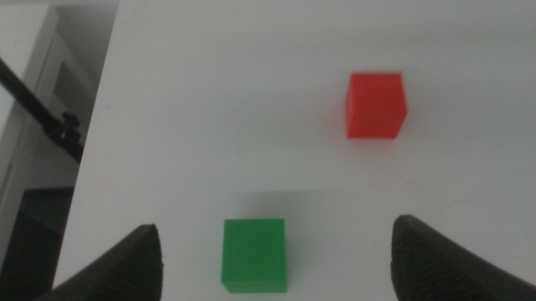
Question: Suppose the red cube seen at (x=376, y=104) and the green cube seen at (x=253, y=254) switched positions. On which side of the red cube seen at (x=376, y=104) would the green cube seen at (x=253, y=254) then be, right or left?
Answer: right

Question: Is the red cube seen at (x=376, y=104) closer to the image's right edge than to its left edge?
Answer: yes

Question: After mirroring the image left-to-right, which would appear higher, the green cube seen at (x=253, y=254) or the red cube seen at (x=376, y=104)?
Answer: the red cube

Question: Which of the green cube seen at (x=253, y=254) or the red cube seen at (x=376, y=104) leaves more empty space between itself and the bottom of the image?
Answer: the red cube

